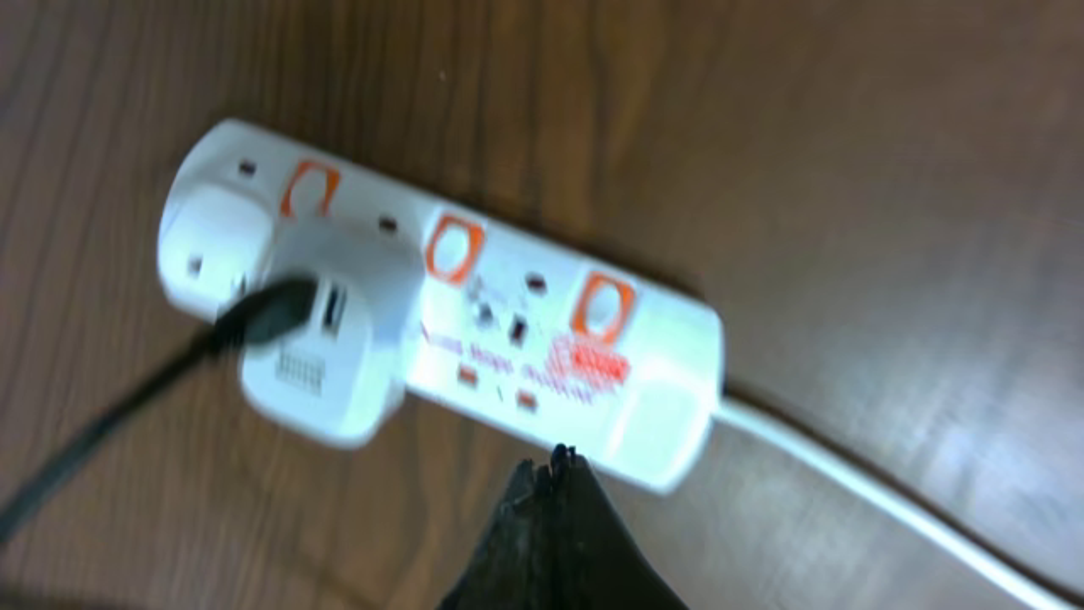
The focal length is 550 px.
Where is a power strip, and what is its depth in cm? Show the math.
Pixel: (544, 341)
Opposite edges: (159, 234), (703, 442)
Size in pixels = sqrt((703 - 159)**2 + (442 - 234)**2) = 582 px
Physical size ~ 21.0 cm
Distance = focal length * physical size / size in pixels = 550 * 21.0 / 582 = 19.8 cm
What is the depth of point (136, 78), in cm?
22.2
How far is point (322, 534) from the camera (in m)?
0.248
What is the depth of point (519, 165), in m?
0.205
